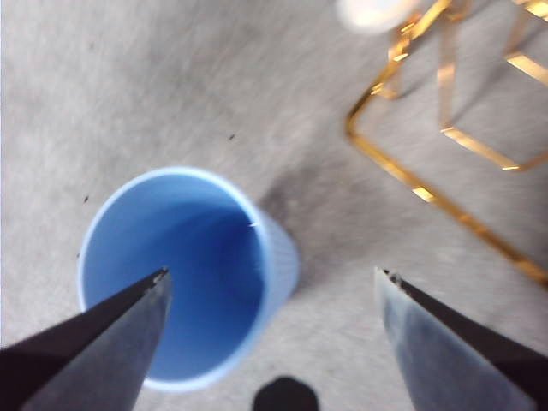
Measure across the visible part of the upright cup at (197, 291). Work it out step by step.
Physical size ≈ 8.2 cm
Endpoints: (106, 200), (252, 346)
Size in the image = √((252 - 106)² + (346 - 200)²) = 206 px
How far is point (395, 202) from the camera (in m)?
0.230
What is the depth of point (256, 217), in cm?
14.4
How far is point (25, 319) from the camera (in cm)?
29.2
